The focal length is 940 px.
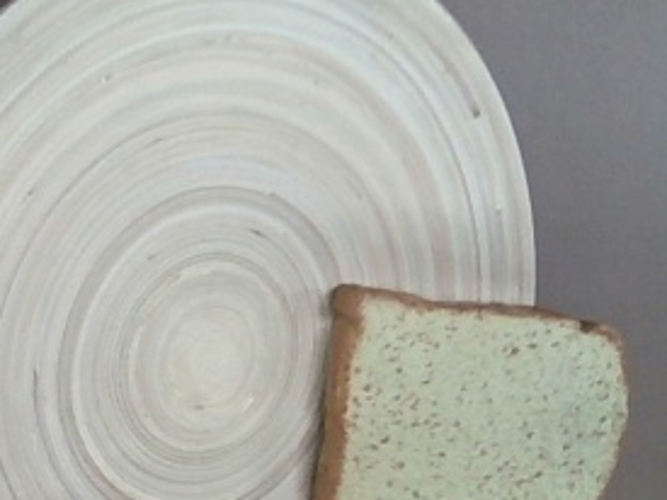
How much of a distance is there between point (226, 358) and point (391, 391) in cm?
7.1

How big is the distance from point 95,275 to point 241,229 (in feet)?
0.204

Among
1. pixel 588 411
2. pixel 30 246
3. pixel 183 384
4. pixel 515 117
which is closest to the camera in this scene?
pixel 30 246

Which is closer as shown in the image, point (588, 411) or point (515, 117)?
point (588, 411)

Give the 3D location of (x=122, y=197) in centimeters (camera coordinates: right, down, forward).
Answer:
(-7.2, -1.8, 31.7)

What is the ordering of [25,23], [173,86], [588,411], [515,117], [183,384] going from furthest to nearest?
[515,117], [588,411], [183,384], [173,86], [25,23]

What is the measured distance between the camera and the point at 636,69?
518 millimetres

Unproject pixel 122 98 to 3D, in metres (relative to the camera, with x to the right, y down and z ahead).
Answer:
(-0.068, -0.048, 0.304)

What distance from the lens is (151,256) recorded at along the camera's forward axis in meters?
0.331

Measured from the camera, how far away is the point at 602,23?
0.495 meters

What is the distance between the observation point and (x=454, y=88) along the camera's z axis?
0.383 m

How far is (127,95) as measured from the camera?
304 millimetres

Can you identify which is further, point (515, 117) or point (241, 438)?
point (515, 117)

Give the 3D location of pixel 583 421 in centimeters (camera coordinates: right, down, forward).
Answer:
(10.8, 7.6, 42.6)

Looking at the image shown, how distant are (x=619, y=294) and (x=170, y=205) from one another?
0.301 m

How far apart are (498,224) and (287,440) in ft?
0.416

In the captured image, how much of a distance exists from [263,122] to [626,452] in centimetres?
34.2

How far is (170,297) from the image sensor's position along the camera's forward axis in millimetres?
340

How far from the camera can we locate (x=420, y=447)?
1.287 feet

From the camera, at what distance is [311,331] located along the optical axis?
0.385m

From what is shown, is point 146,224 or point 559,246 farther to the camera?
point 559,246

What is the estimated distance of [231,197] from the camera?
34.8cm

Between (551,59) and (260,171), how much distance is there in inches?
7.32
